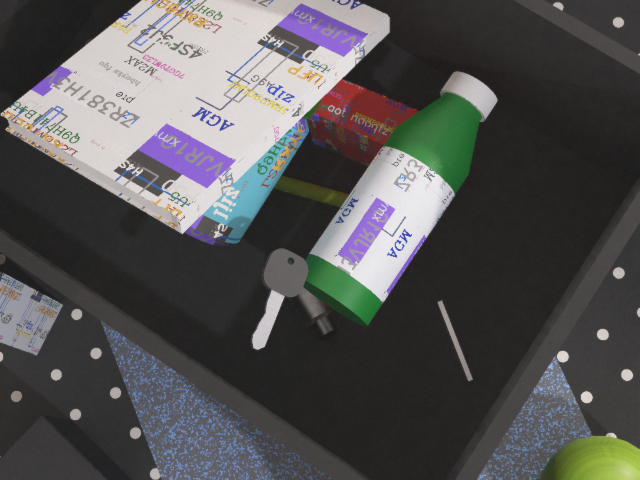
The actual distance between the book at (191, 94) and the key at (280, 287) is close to 4.4 inches.
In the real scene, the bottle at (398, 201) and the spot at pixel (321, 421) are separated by 6.7 inches, point to point.
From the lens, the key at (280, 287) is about 25.1 inches away.
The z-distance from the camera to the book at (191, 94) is 24.6 inches.
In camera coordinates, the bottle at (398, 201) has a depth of 25.5 inches.
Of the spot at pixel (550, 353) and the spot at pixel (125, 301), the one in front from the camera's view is the spot at pixel (550, 353).
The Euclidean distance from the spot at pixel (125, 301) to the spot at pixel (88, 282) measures 1.1 inches.
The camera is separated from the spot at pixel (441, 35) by 28.5 inches.
